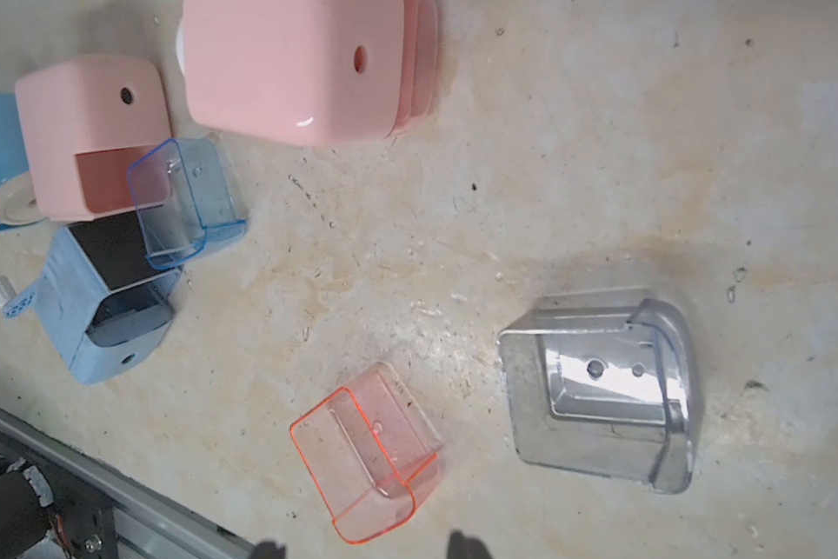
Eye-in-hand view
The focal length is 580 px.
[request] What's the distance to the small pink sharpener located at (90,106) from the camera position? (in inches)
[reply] about 11.6 inches
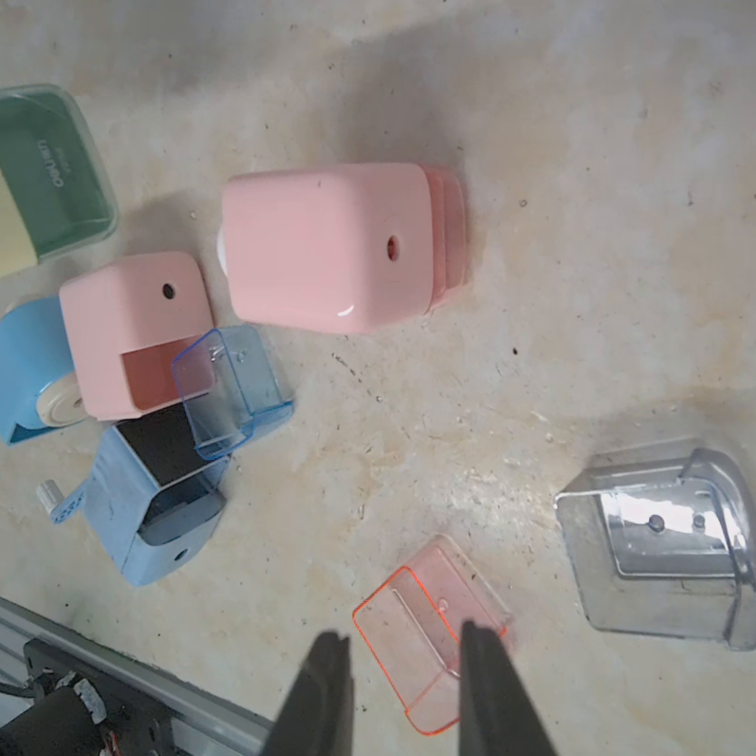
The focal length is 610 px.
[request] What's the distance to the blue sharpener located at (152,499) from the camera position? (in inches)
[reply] about 14.0 inches
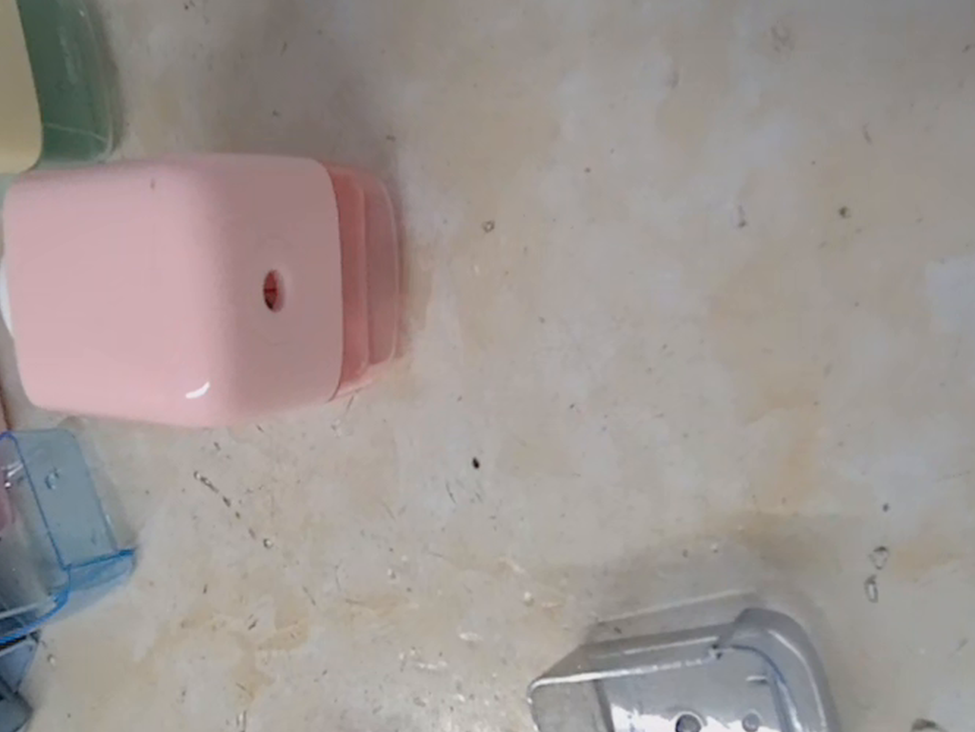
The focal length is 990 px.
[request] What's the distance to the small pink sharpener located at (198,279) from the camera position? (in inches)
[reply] about 7.9 inches
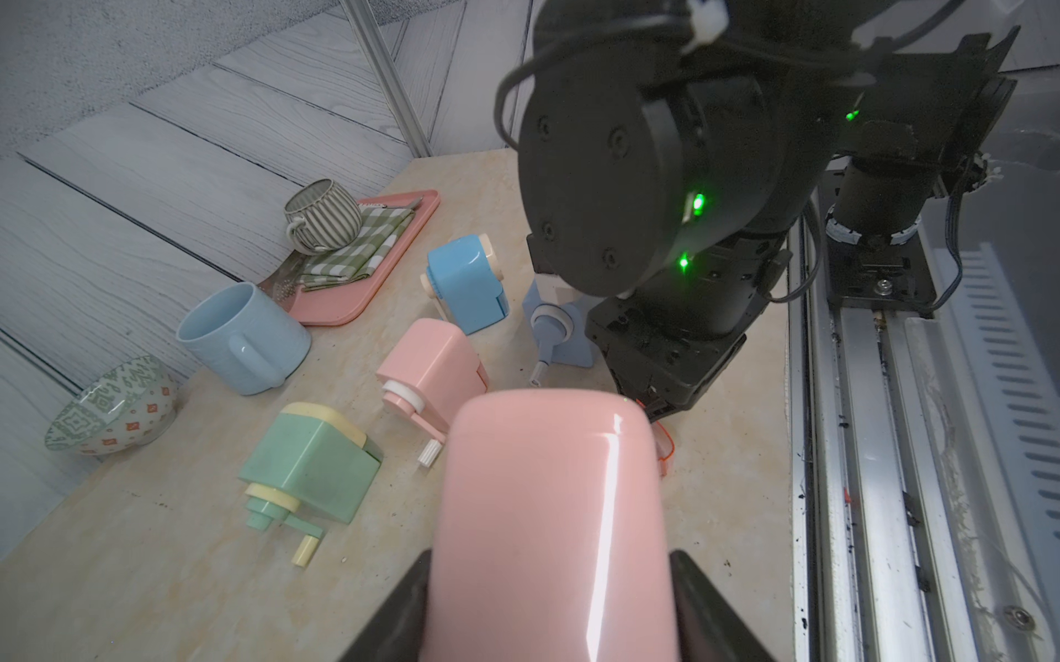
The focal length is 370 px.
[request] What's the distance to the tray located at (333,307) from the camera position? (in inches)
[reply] about 19.3 inches
